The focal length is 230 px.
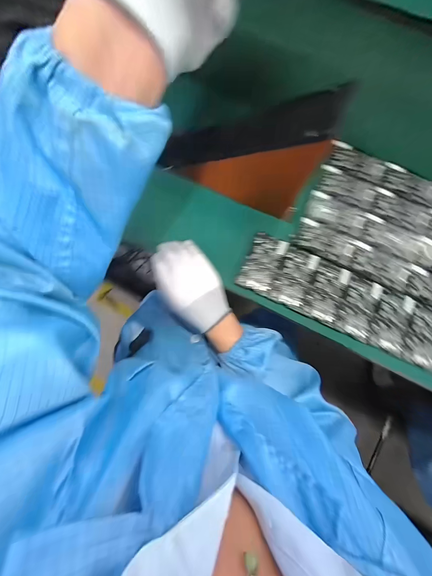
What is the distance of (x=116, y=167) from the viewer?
0.512ft

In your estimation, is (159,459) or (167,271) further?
(167,271)

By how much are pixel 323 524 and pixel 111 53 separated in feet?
1.100

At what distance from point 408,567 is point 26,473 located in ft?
0.837

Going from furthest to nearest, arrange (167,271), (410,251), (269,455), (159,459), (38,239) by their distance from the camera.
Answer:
(410,251) → (167,271) → (269,455) → (38,239) → (159,459)

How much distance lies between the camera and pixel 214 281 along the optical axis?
368mm

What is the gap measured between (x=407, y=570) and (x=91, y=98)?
37.7 centimetres

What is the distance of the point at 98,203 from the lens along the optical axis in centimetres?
17.2

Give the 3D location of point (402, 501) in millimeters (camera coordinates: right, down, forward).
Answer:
(769, 879, 932)

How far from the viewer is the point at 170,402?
0.656 ft

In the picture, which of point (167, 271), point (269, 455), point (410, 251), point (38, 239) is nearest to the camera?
point (38, 239)

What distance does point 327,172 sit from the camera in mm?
413

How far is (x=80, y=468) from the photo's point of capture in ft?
0.448

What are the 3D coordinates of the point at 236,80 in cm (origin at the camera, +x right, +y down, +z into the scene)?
(4.1, -41.5, 45.3)

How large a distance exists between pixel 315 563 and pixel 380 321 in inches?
12.94

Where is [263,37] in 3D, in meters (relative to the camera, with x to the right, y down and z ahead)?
(0.089, -0.465, 0.420)

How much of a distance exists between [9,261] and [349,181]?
1.630 ft

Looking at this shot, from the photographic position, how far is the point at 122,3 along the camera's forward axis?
0.120m

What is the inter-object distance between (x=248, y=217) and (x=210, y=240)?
0.073 meters

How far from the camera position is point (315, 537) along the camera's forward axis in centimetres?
14.9

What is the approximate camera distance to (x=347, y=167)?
415 mm

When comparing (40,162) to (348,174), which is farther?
(348,174)

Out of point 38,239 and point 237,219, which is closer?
point 38,239
